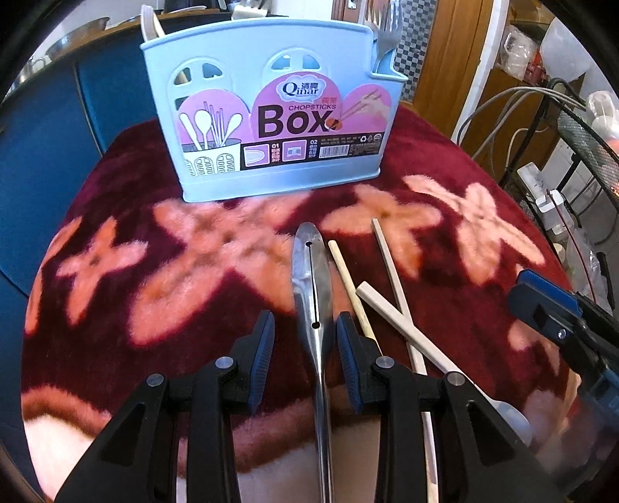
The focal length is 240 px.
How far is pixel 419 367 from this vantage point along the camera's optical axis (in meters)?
0.108

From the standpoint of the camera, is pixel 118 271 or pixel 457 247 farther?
pixel 457 247

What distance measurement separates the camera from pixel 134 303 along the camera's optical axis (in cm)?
11.8

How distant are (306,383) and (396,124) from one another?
14.63 inches

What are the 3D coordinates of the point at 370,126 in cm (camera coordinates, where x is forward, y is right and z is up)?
(16.9, 5.0, 10.7)

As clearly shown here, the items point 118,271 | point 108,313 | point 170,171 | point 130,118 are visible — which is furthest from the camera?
point 130,118

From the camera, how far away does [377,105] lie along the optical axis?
0.499ft

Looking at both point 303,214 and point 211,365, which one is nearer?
point 211,365

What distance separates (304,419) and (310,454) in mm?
19

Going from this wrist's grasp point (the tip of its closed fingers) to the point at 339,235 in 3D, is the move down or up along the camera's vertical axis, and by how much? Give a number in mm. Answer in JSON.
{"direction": "up", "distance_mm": 51}

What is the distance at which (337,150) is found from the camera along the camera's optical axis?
179mm

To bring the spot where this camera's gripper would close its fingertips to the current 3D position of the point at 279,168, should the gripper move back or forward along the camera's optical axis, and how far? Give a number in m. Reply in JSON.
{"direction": "forward", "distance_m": 0.047}

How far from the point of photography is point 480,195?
225 millimetres

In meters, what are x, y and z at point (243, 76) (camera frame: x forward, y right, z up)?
(0.109, -0.039, 0.110)

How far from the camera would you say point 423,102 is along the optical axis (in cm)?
110.7

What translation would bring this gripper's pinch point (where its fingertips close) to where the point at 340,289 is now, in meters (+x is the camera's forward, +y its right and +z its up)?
(0.005, 0.018, 0.016)

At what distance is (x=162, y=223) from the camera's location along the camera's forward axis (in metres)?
0.162

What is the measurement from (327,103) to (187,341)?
17.3 centimetres

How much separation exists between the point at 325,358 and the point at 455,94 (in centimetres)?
159.4

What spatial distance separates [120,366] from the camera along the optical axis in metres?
0.093

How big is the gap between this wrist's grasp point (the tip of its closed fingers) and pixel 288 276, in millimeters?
29

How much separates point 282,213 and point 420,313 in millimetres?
117

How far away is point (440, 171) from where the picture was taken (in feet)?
0.796

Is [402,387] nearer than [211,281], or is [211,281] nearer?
[402,387]

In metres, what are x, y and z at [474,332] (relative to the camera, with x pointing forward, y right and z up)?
(0.122, 0.108, -0.049)

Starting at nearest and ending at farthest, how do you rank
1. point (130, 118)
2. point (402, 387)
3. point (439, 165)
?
1. point (402, 387)
2. point (439, 165)
3. point (130, 118)
